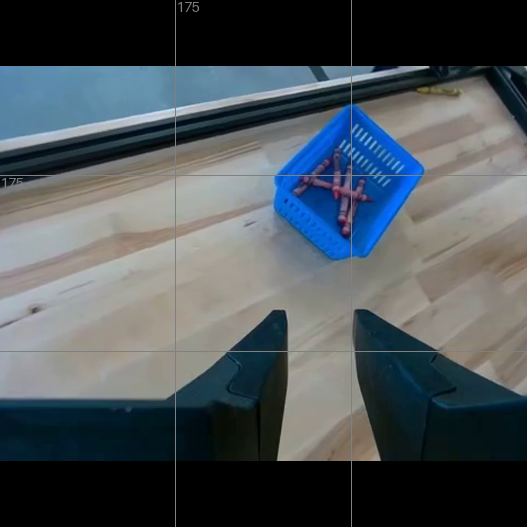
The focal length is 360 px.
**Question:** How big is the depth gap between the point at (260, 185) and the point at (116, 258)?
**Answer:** 6.5 centimeters

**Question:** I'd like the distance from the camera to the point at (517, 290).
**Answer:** 44.1 centimeters

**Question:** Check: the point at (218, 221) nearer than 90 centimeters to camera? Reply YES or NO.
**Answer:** YES

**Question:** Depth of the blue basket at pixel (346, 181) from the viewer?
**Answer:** 41.5 centimeters

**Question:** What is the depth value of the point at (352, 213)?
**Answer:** 40.0 centimeters

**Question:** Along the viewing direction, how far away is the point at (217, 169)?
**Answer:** 38.2 centimeters

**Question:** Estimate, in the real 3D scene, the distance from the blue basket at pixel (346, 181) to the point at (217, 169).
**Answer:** 15.0 centimeters

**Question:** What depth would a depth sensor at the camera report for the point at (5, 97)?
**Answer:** 128.1 centimeters

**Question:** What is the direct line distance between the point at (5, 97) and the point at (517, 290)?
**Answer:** 159.4 centimeters

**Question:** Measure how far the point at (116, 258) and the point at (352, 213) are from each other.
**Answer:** 25.0 centimeters

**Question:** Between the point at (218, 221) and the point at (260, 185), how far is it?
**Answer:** 6.5 centimeters

